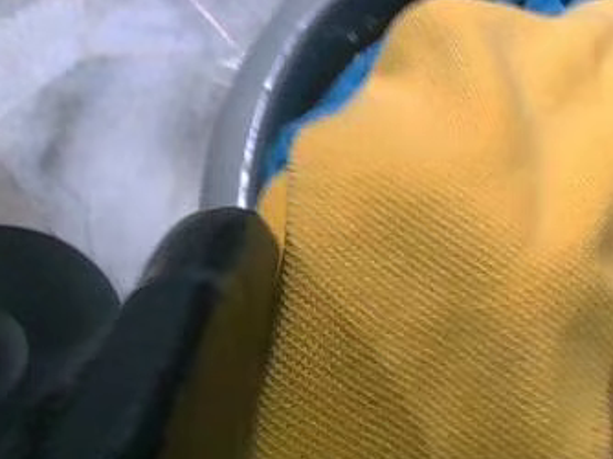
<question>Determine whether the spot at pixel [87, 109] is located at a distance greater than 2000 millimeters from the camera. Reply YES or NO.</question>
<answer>NO.</answer>
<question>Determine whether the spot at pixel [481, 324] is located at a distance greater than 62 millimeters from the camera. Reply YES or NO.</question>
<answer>YES.</answer>
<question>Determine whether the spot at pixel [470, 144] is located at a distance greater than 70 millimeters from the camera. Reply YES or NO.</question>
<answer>YES.</answer>
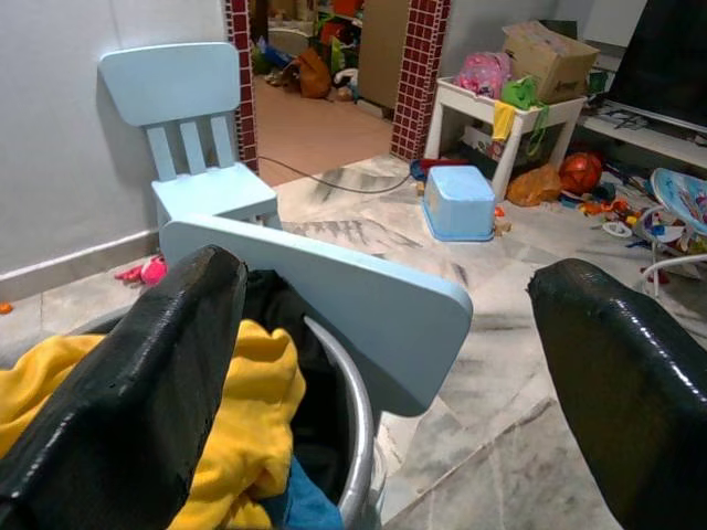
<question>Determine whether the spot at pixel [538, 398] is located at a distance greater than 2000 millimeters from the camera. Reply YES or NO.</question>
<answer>NO.</answer>
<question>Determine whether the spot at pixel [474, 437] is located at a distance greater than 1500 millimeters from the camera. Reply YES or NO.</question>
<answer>NO.</answer>
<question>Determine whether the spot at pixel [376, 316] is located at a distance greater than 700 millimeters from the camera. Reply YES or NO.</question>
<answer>NO.</answer>
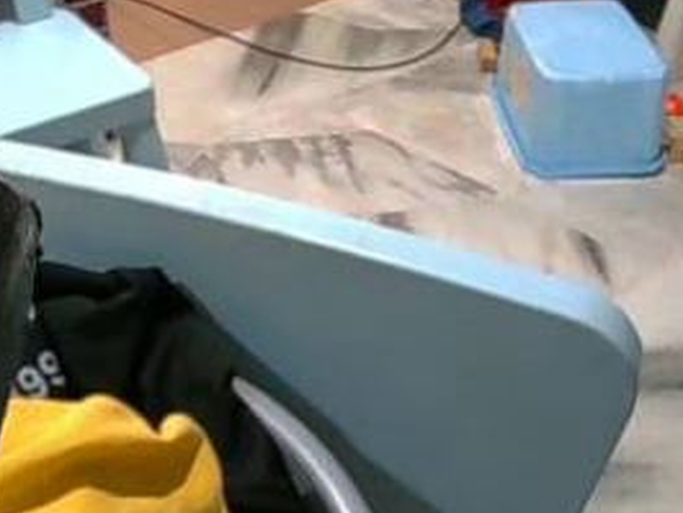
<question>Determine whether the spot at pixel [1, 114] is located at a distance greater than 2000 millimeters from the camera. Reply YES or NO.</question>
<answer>NO.</answer>
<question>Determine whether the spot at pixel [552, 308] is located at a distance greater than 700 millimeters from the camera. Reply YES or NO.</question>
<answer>NO.</answer>
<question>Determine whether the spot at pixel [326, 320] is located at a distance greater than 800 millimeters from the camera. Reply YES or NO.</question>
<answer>NO.</answer>
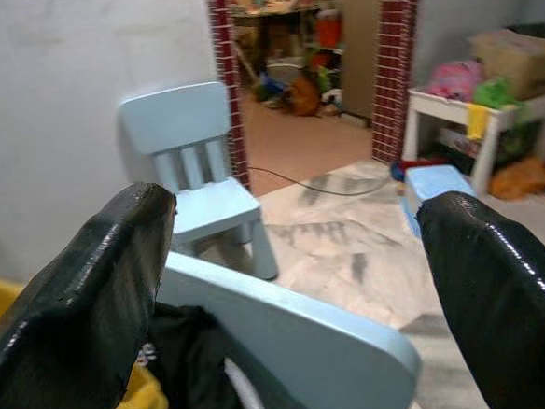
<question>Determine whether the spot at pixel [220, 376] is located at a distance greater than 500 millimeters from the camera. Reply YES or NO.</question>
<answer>NO.</answer>
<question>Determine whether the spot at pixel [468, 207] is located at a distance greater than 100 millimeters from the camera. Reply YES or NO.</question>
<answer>NO.</answer>
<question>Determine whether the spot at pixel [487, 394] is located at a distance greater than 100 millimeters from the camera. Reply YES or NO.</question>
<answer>NO.</answer>
